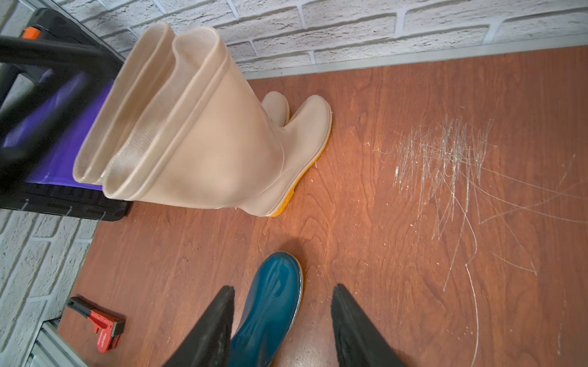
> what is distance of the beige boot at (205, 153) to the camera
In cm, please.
20.2 cm
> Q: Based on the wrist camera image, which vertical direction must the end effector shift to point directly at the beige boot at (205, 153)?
up
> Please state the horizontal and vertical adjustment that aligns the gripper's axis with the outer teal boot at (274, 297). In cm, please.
left: 1.6 cm, down: 20.3 cm
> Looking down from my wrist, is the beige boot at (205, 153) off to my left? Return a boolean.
true
